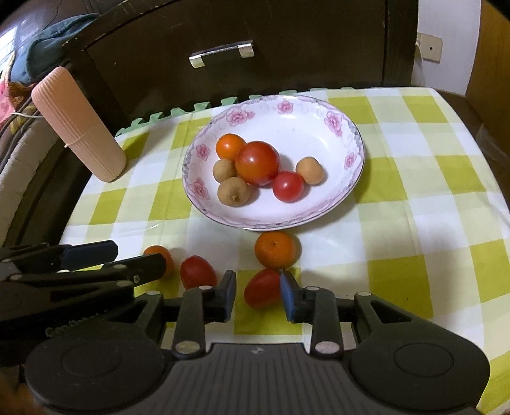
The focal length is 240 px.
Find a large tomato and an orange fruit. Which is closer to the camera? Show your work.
Large tomato: pixel (257, 162), depth ~ 20.8 cm
Orange fruit: pixel (275, 248), depth ~ 18.7 cm
Depths: 18.7 < 20.8
Closer: orange fruit
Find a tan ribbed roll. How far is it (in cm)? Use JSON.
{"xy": [85, 134], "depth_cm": 22.9}
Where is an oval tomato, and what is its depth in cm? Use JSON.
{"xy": [197, 273], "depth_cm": 18.8}
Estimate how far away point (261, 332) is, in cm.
17.7
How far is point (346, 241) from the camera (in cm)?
19.7
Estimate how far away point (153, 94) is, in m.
0.34
